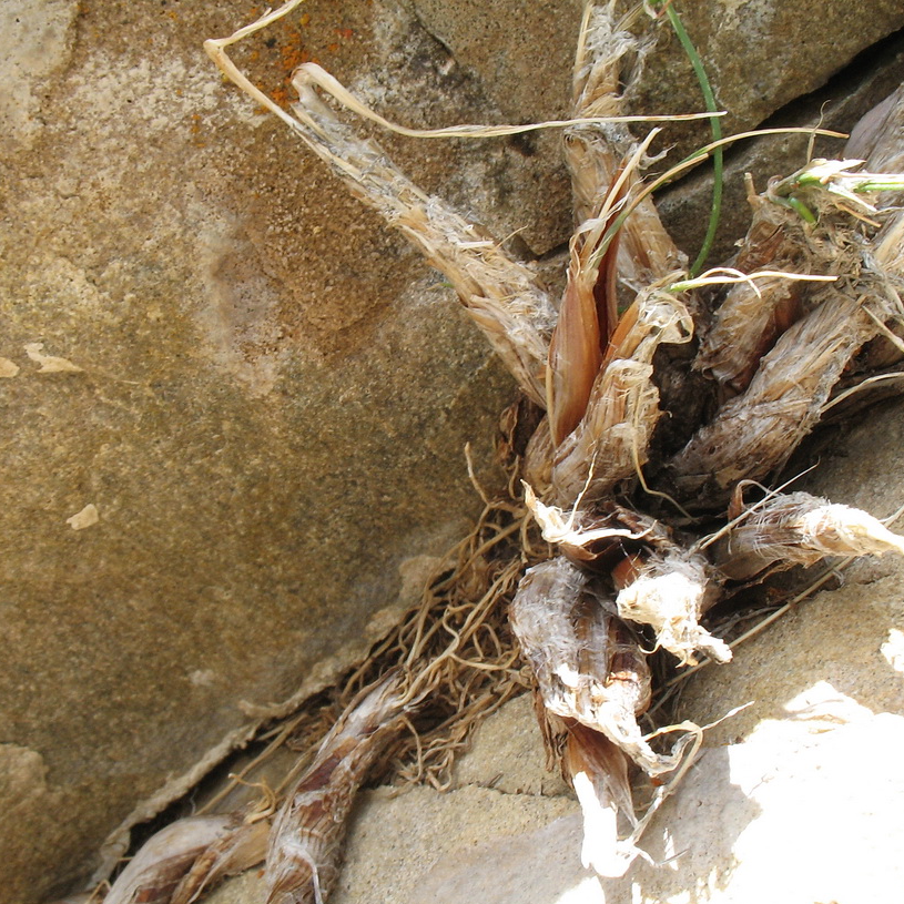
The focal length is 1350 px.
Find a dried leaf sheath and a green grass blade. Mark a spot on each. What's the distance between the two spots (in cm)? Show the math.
Dried leaf sheath: pixel (776, 402), depth ≈ 25.4 cm
Green grass blade: pixel (712, 129), depth ≈ 25.4 cm
Offset across the image ≈ 5.3 cm
Depth offset = 25.4 - 25.4 = 0.0 cm
Distance = sqrt(offset across the image^2 + depth offset^2) = sqrt(5.3^2 + 0.0^2) = 5.3 cm
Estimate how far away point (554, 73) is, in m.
0.273
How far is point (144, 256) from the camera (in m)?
0.268
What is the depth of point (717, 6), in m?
0.270
